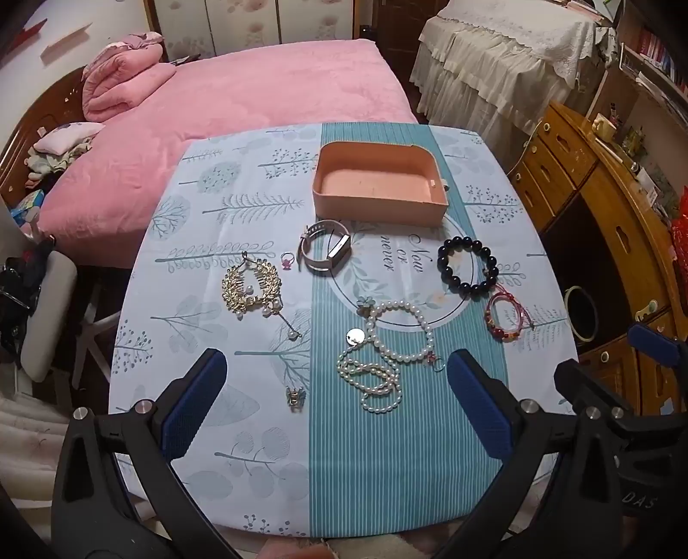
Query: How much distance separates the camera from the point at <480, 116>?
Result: The camera is 100.8 cm from the point at <480, 116>.
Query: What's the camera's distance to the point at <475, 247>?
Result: 33.0 cm from the camera.
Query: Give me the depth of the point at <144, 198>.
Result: The camera is 60.2 cm from the point at <144, 198>.
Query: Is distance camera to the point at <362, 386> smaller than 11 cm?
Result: No
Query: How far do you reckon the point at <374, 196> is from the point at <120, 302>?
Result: About 126.5 cm apart.
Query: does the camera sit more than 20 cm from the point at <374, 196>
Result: Yes
